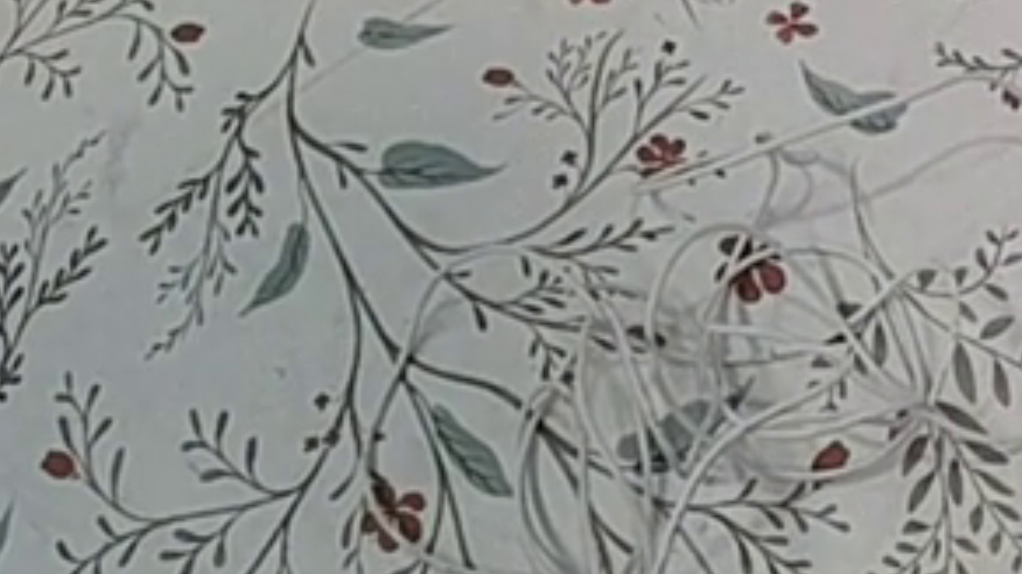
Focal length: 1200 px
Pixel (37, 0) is 0.0 centimeters above the work surface.
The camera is 23.8 centimeters above the work surface.
